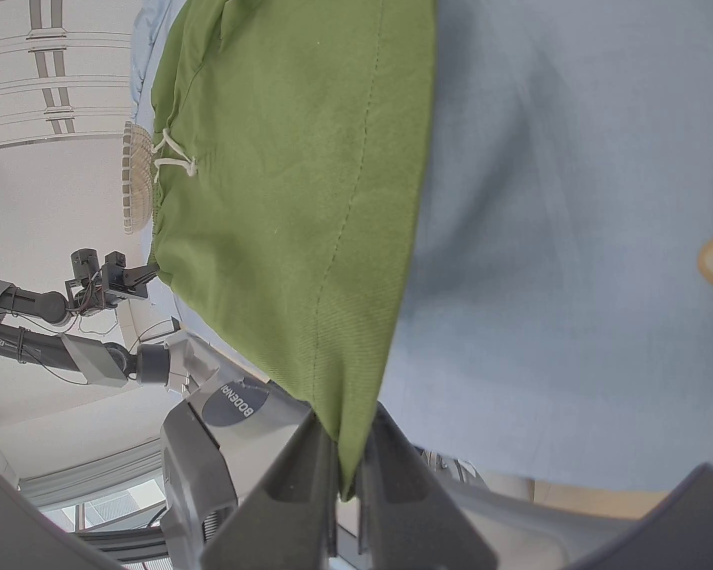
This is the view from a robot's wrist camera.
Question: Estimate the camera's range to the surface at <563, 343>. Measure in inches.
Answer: 2.9 in

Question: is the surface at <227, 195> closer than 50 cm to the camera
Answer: yes

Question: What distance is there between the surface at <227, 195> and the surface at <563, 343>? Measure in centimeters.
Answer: 23.0 cm

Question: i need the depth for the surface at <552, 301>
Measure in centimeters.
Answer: 7.4 cm

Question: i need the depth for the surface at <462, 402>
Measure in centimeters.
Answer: 10.0 cm

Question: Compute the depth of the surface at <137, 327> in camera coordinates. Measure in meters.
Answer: 2.660 m

